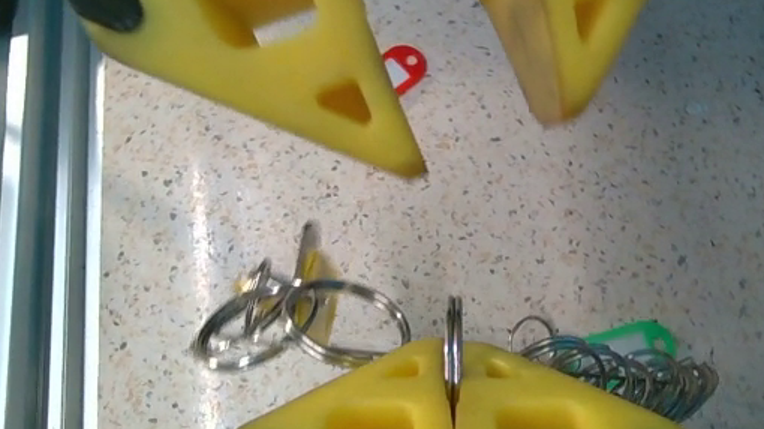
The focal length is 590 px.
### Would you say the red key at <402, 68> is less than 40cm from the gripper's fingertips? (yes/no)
yes

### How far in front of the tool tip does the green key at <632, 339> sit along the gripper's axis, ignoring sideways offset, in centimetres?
11.5cm

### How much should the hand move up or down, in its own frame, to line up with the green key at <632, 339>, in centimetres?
10.3cm down

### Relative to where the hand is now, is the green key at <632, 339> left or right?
right

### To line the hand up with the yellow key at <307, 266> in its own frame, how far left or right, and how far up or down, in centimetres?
6.3cm to the left; 8.5cm down

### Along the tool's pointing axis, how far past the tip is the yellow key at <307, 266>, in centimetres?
14.0cm

